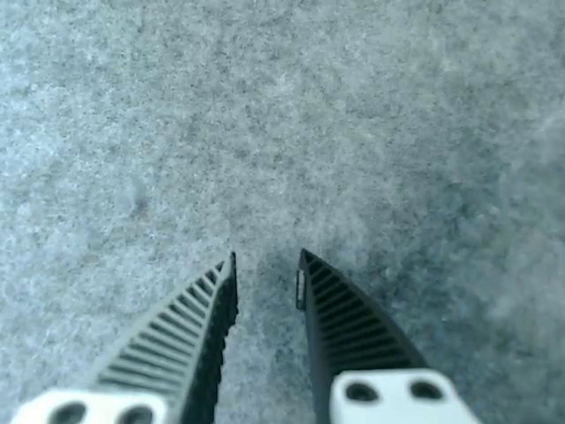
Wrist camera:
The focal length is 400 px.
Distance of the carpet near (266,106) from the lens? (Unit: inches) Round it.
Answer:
Approximately 6 inches.
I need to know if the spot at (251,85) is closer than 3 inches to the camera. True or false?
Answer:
False.
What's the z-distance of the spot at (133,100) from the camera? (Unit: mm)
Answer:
Approximately 165 millimeters.
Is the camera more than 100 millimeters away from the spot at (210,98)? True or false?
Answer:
True.
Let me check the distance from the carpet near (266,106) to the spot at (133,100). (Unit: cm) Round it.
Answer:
Approximately 5 centimeters.
